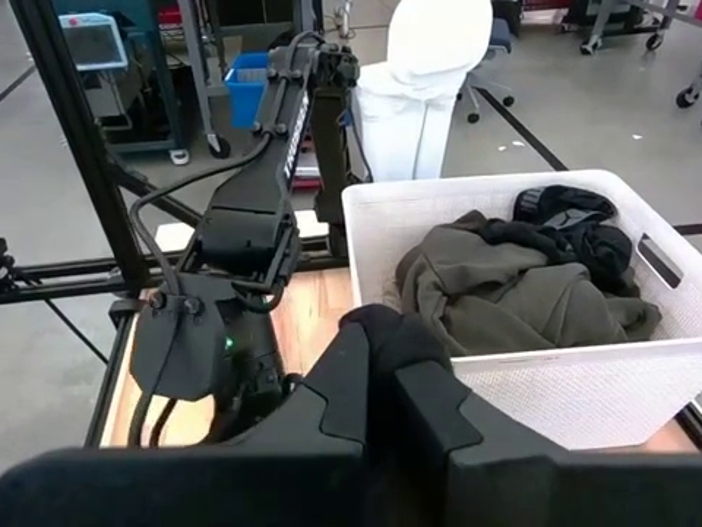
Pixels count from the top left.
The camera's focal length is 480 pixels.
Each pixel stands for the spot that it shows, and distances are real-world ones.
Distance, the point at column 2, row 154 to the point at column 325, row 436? Just about 140.2 inches.
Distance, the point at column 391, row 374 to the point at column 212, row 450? Just about 2.1 inches.
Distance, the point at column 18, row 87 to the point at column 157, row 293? Just about 177.5 inches.
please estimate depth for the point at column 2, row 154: Estimated at 110.6 inches.
